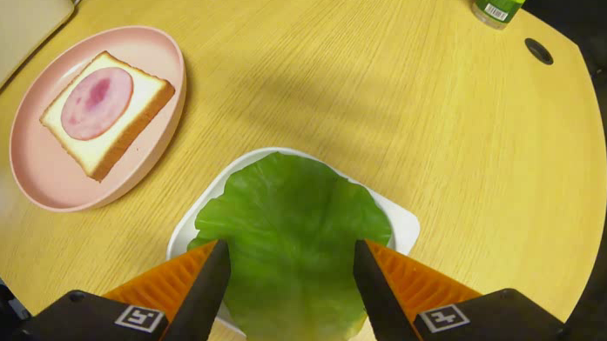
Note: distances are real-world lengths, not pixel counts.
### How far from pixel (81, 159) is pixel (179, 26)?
about 20.3 cm

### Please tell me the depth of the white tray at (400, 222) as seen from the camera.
about 18.9 cm

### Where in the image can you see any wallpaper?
No wallpaper in view, so I can't say.

